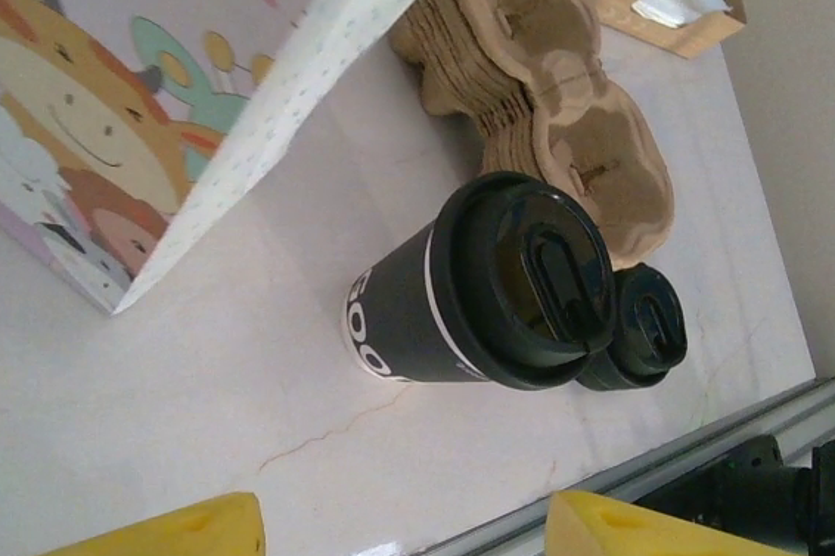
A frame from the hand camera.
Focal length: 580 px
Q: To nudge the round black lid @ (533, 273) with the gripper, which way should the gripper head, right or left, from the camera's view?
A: right
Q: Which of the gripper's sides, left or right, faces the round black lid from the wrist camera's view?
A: right
